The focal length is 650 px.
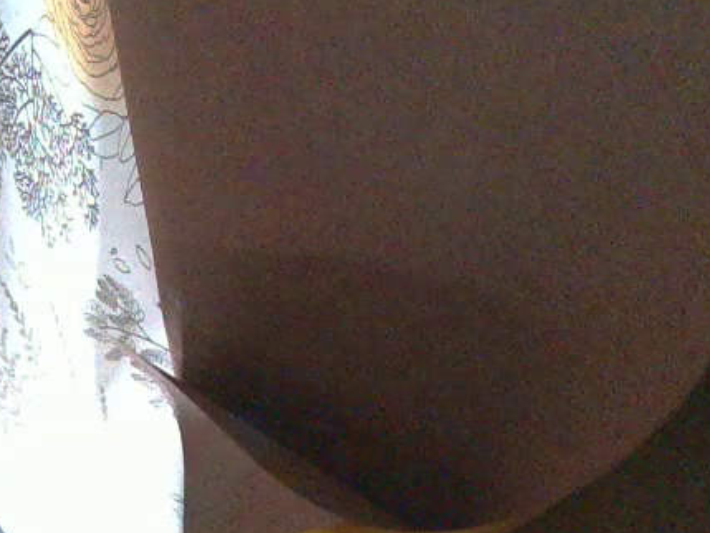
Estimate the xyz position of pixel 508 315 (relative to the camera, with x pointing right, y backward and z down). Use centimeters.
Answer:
(1.5, -6.3, 0.5)

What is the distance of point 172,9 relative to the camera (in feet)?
0.298

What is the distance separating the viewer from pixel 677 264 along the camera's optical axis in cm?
5.0

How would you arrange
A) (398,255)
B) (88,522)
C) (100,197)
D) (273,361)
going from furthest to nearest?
(88,522) → (100,197) → (273,361) → (398,255)

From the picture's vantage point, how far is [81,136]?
0.123 m

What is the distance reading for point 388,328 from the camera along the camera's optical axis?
7.5 cm

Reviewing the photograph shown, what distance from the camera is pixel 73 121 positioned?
124 mm

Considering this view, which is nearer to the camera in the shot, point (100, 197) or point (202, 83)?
point (202, 83)

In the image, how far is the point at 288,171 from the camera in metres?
0.081

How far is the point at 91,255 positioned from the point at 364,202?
82 millimetres

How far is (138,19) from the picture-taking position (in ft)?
0.322

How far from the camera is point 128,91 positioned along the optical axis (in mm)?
105

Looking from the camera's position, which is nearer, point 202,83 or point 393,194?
point 393,194

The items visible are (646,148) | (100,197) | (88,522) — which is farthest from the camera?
(88,522)

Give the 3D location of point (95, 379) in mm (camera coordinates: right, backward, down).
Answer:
(-62, -150, 27)

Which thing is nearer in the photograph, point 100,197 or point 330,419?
point 330,419

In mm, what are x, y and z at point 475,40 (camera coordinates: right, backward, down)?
(11, -59, -20)

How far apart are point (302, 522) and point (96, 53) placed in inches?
3.31

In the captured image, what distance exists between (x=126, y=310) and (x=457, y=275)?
0.084 meters

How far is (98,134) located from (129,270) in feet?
0.083

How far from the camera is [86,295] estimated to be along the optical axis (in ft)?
0.462

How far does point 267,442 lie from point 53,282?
0.084 metres
